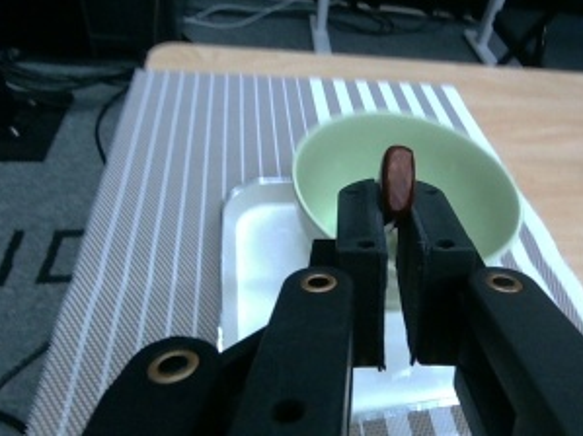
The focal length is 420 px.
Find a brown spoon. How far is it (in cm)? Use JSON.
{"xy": [398, 176], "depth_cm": 9.6}
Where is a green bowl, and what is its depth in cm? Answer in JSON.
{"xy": [461, 178], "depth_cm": 26.0}
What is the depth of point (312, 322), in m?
0.06
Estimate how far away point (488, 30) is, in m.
1.88
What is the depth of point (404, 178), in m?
0.10
